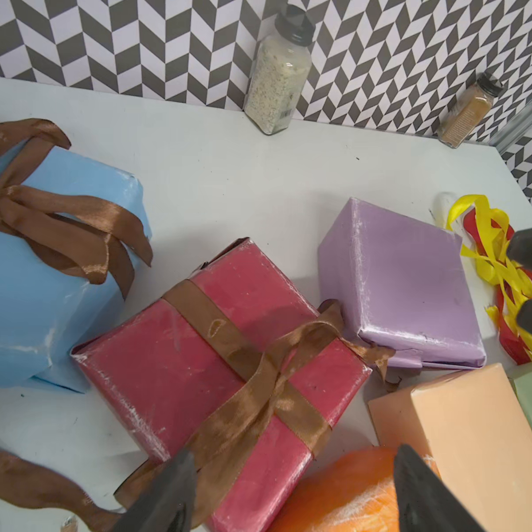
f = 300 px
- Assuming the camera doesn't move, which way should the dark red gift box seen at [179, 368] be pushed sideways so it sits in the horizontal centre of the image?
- Right.
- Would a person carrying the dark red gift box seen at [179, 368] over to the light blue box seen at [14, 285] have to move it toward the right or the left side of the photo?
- Left.
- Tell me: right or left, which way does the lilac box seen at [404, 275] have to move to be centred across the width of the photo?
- Left.
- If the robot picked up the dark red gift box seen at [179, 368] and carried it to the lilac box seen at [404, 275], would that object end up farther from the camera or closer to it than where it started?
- Farther.
